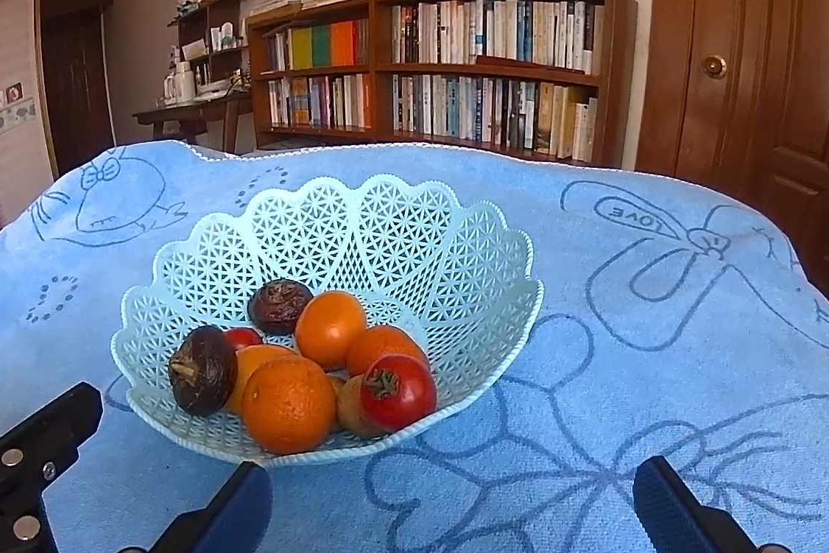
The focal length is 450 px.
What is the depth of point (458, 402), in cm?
15.7
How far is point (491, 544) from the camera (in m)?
0.160
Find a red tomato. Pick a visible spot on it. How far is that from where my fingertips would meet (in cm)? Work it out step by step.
Where the fingertips would meet: at (456, 459), depth ≈ 12.9 cm
Red tomato: at (398, 392), depth ≈ 14.9 cm
Forward = object depth - fingertip depth = 14.9 - 12.9 = 2.0 cm
Right of the fingertips ≈ -1.9 cm
Down from the fingertips ≈ -1.7 cm
Total distance = √(forward² + right² + down²) = √(2.0² + (-1.9)² + (-1.7)²) = 3.2 cm
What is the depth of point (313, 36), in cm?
152.3
